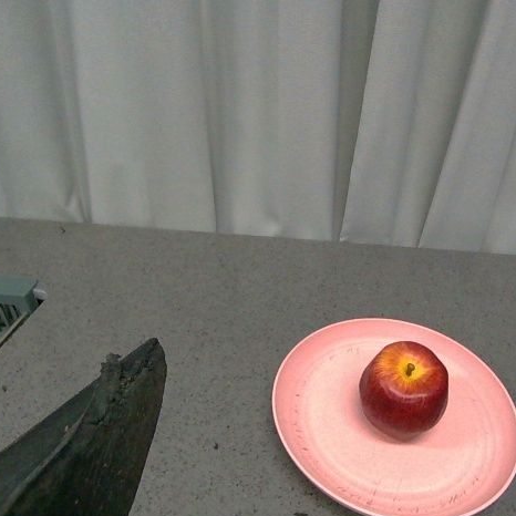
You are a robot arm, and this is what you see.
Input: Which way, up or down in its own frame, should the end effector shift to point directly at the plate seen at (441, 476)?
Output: Down.
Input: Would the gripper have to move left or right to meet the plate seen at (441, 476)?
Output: Right.
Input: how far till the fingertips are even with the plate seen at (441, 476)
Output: Roughly 15.9 centimeters.
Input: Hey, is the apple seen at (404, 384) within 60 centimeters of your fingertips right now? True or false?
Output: True.
